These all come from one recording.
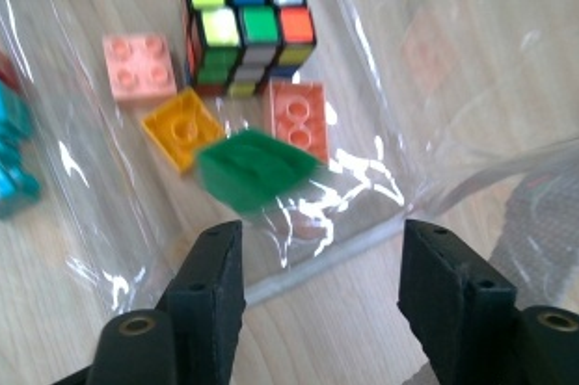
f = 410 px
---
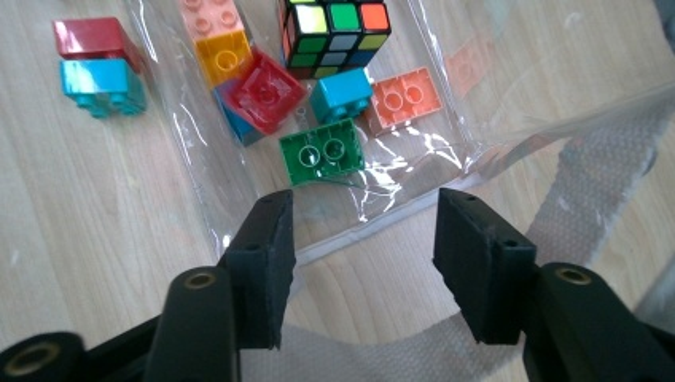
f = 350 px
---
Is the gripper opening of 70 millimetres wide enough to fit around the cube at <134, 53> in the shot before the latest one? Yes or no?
Yes.

